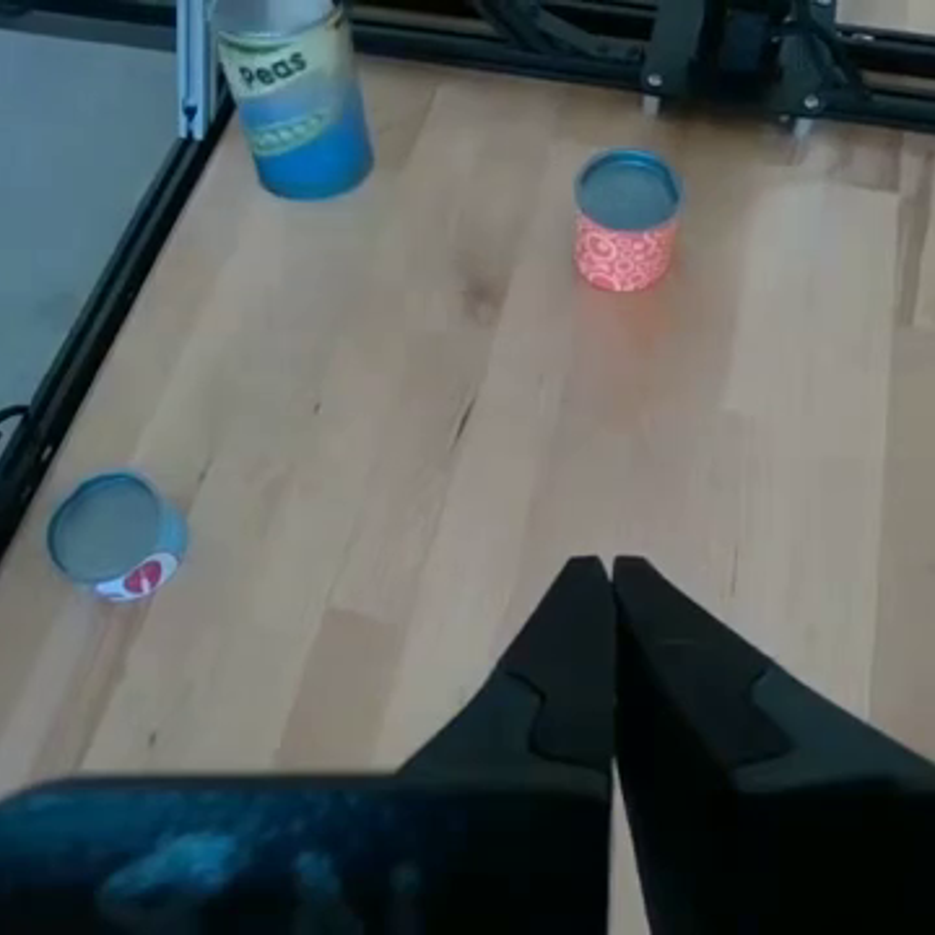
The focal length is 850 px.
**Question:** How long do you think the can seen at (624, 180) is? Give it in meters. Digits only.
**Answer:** 0.083

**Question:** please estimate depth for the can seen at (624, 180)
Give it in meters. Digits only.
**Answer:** 0.502

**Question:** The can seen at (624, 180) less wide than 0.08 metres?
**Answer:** Yes.

